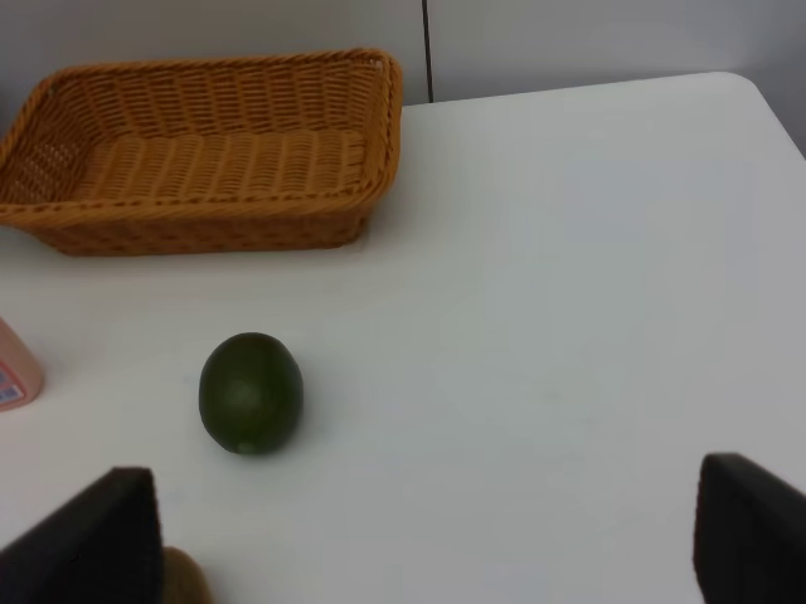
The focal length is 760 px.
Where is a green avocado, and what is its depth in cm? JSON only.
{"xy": [252, 391], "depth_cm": 40.9}
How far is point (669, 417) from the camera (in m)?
0.428
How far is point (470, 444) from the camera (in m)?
0.428
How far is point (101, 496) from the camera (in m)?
0.105
